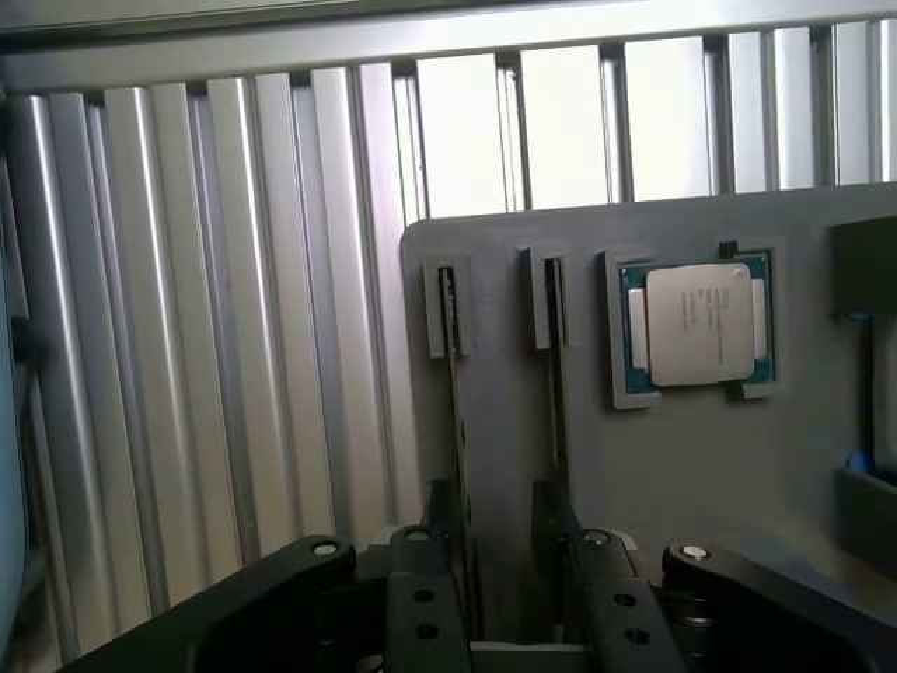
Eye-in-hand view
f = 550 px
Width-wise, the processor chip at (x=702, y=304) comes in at 3.7 centimeters.
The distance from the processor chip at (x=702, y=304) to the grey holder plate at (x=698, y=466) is 6.4 centimeters.
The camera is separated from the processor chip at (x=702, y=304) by 19.4 centimeters.
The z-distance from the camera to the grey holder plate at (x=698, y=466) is 21.3 centimeters.
